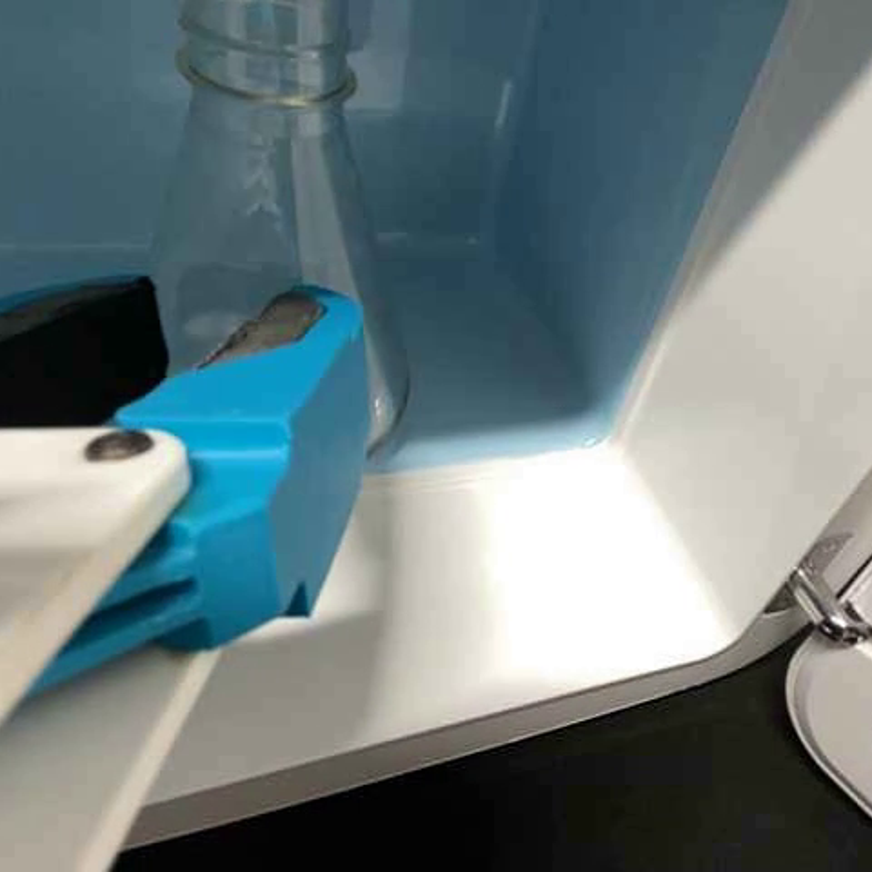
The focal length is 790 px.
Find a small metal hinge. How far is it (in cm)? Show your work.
Position in the image: (838, 622)
Edge pixels: (814, 546), (836, 643)
Apparent size = √((836 − 814)² + (643 − 546)²) = 99 px
Real size ≈ 2.4 cm
Depth = focal length × real size ÷ apparent size = 790 × 2.4 ÷ 99 = 19.2 cm
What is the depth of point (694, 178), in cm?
21.2
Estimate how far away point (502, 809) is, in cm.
20.4
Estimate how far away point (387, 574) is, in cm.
21.8
